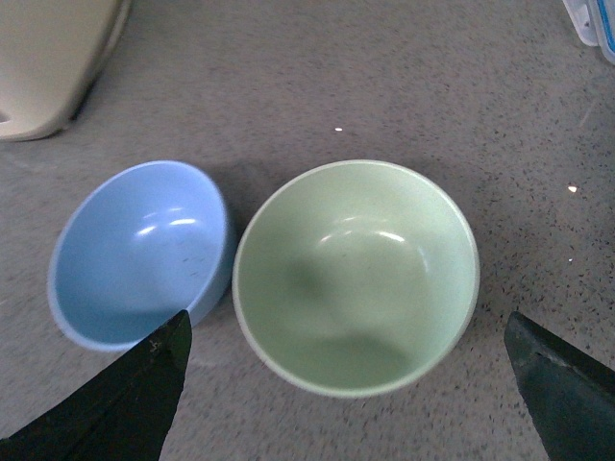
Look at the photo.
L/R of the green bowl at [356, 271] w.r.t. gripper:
right
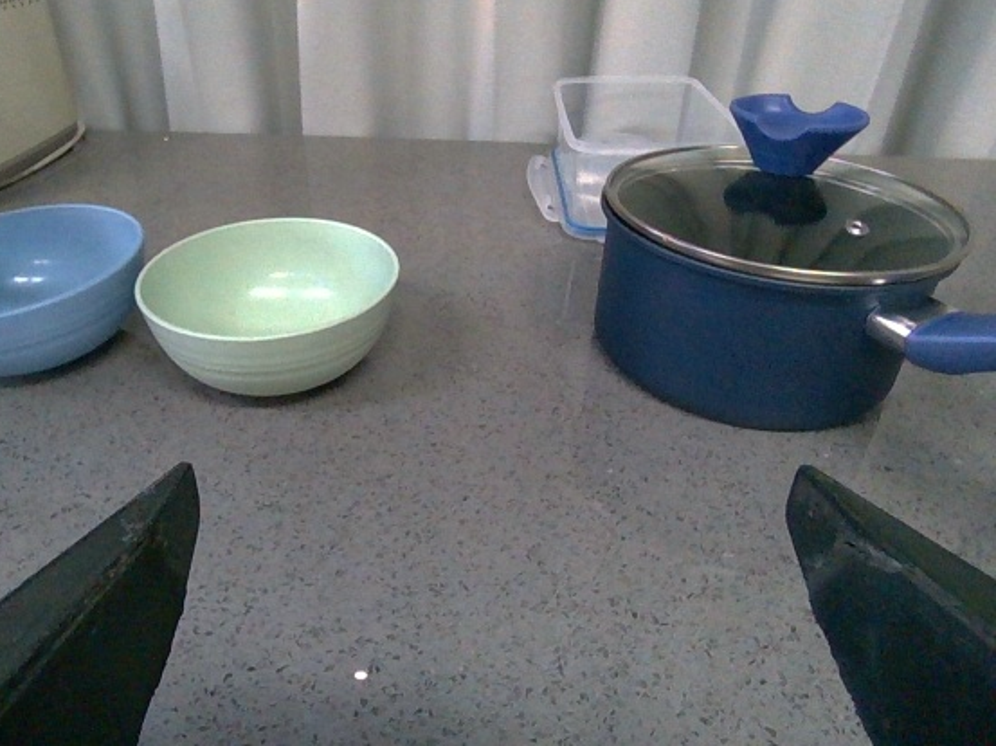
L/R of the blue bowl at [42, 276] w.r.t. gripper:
left
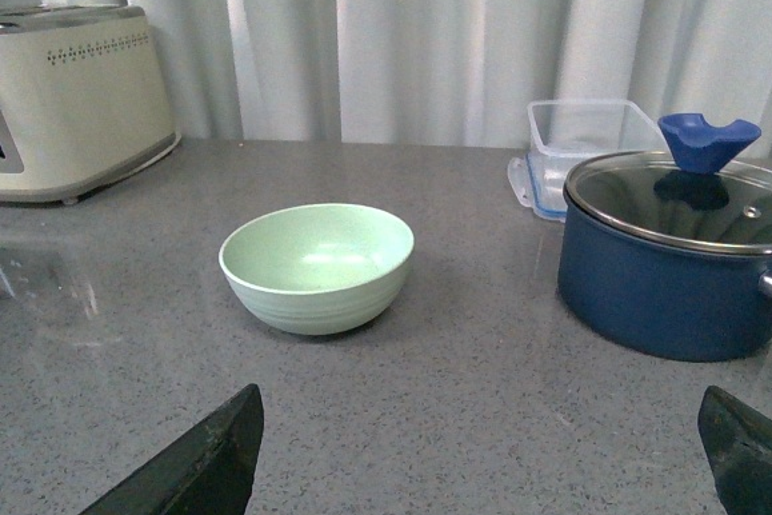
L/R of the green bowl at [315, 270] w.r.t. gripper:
left
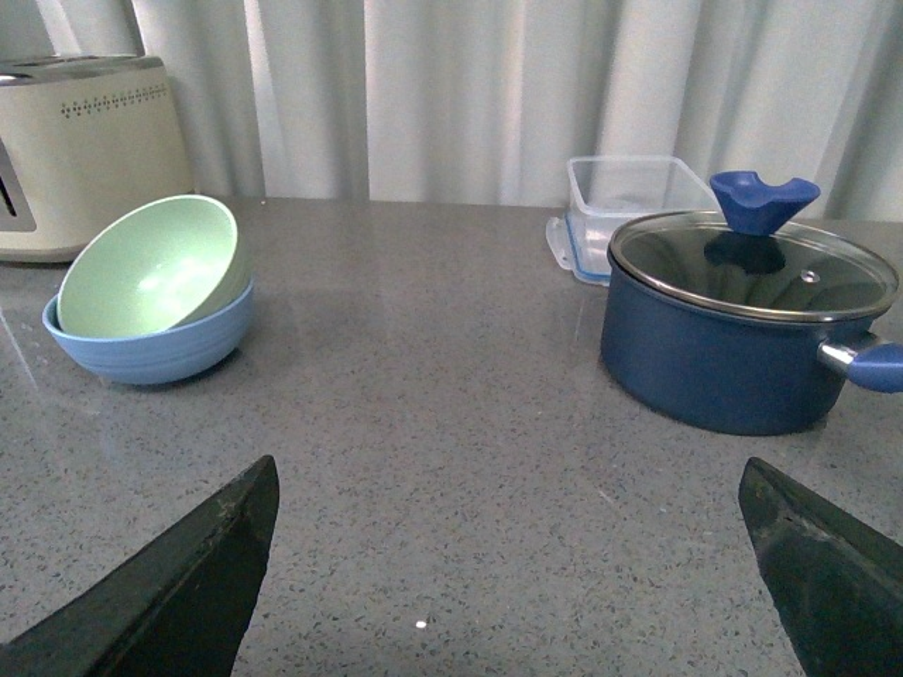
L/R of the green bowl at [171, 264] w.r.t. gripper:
left
